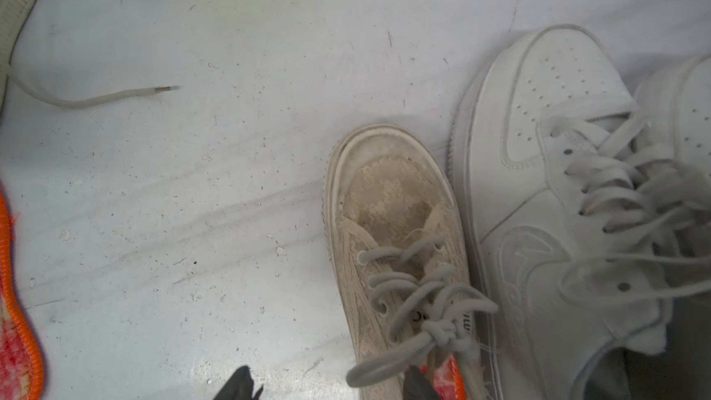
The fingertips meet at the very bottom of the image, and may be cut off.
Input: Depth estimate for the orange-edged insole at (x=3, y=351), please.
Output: 23.6 cm
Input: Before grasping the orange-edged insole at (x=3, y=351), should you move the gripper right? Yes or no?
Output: no
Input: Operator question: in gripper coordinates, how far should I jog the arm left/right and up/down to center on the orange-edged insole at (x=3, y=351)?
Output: left 28.0 cm, then down 10.9 cm
